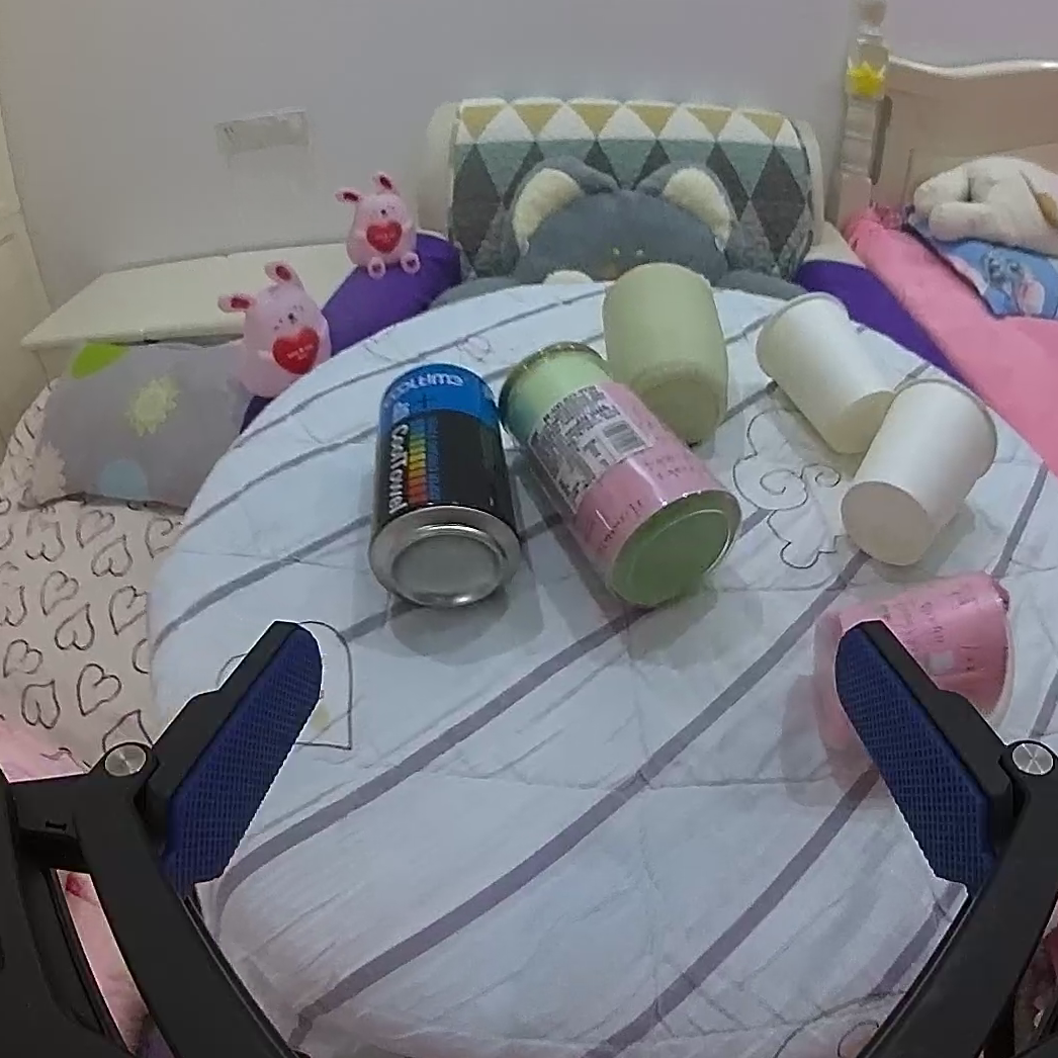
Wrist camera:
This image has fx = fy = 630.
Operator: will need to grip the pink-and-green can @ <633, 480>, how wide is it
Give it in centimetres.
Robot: Width-wise, the pink-and-green can @ <633, 480> comes in at 6.0 cm.
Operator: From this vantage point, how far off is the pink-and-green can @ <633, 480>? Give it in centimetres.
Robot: Seen from the camera, the pink-and-green can @ <633, 480> lies at a depth of 25.2 cm.
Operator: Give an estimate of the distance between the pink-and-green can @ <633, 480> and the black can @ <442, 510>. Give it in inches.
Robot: The distance from the pink-and-green can @ <633, 480> to the black can @ <442, 510> is 3.1 in.
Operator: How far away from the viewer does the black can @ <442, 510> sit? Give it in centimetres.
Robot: The camera sees the black can @ <442, 510> at a depth of 24.2 cm.
